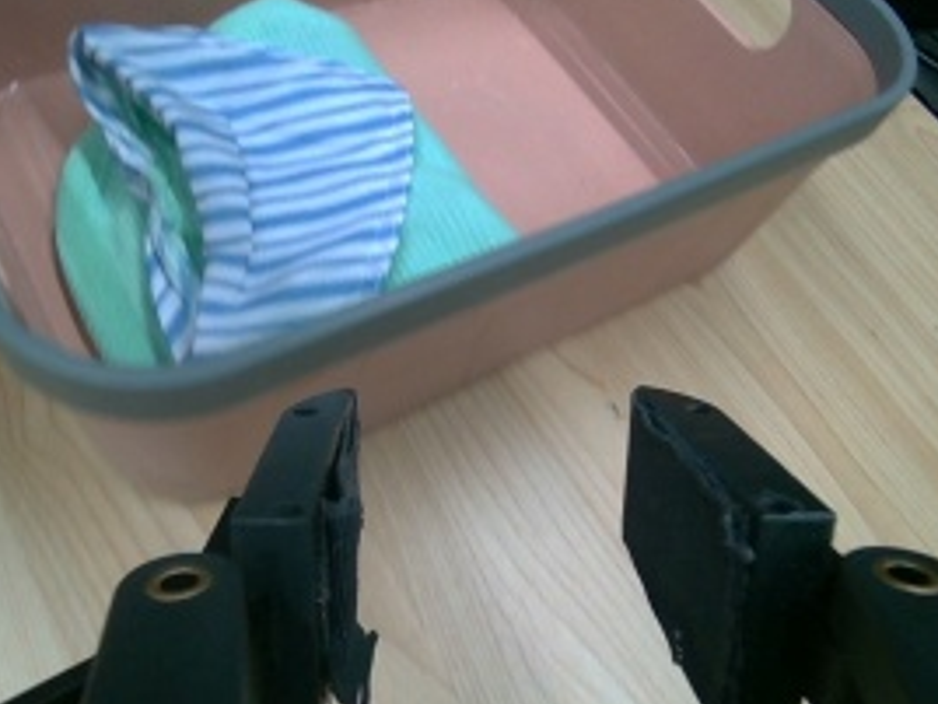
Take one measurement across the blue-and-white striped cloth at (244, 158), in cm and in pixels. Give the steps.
Real size ≈ 9.6 cm
Opposite edges: (138, 196), (408, 100)
Size in pixels = √((408 − 138)² + (196 − 100)²) = 287 px
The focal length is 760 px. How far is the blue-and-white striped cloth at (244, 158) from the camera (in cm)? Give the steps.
Depth = focal length × real size / size in pixels = 760 × 9.6 / 287 = 25.4 cm
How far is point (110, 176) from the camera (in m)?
0.251
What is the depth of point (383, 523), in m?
0.228
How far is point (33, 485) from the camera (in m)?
0.216
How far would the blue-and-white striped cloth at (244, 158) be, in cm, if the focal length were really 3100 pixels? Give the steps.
Depth = focal length × real size / size in pixels = 3100 × 9.6 / 287 = 103.7 cm
